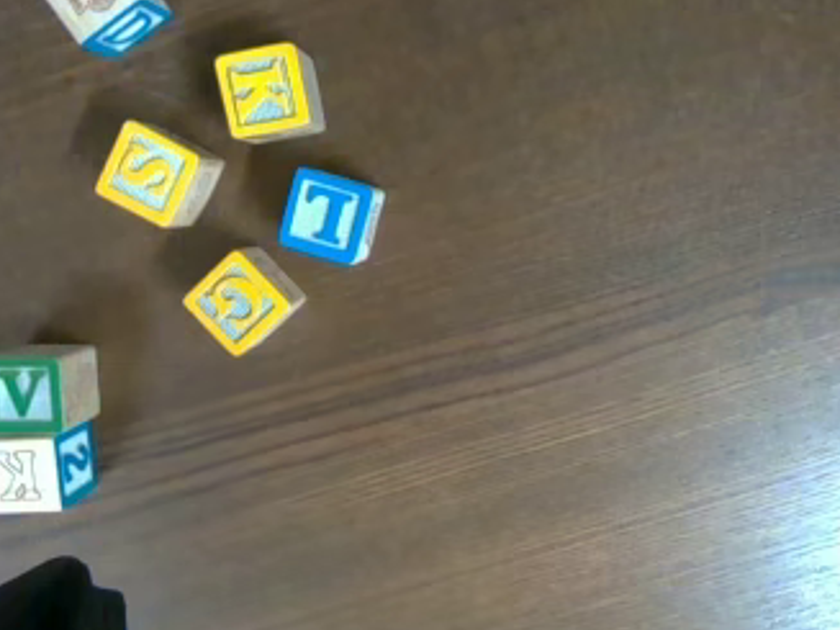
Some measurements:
At what distance from the camera does the block at (111,9) appear? Roughly is fine.
30 cm.
Is the cube at (247,297)'s width under 6 cm? Reply YES or NO.
YES.
